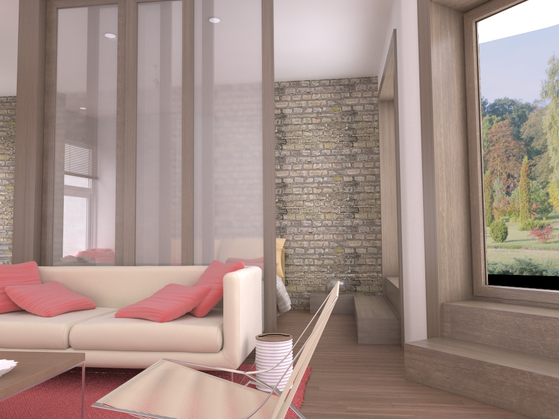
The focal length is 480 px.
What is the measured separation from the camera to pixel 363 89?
6.81 m

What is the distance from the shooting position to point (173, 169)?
13.8ft

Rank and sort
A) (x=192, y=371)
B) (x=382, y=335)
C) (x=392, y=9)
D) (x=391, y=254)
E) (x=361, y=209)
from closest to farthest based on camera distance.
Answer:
(x=192, y=371), (x=382, y=335), (x=392, y=9), (x=391, y=254), (x=361, y=209)

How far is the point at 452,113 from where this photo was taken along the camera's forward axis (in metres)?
3.75

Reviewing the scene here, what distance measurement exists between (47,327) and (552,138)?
3540 millimetres

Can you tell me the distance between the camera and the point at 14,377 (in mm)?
2010

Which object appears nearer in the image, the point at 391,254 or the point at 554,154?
the point at 554,154

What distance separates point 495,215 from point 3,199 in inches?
275

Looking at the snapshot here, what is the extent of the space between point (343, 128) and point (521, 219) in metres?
3.68

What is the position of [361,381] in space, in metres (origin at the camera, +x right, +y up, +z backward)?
(0.55, -1.15, -3.24)

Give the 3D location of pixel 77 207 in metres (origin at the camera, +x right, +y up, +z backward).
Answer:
(-1.81, 0.02, -4.33)

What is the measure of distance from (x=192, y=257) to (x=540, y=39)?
3072 millimetres

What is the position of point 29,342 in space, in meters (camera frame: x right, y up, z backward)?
(-1.59, -0.85, -3.08)

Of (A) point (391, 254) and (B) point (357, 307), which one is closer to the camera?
(B) point (357, 307)

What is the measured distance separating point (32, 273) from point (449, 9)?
3894 millimetres

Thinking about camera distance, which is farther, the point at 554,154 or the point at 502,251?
the point at 502,251

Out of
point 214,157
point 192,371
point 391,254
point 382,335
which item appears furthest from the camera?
point 391,254

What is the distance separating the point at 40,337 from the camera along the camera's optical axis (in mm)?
3065

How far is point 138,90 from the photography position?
4282mm

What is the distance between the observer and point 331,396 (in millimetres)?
2930

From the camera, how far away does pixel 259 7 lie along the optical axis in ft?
13.6

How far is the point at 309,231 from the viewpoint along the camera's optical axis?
22.2 feet

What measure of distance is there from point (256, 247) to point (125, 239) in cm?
116
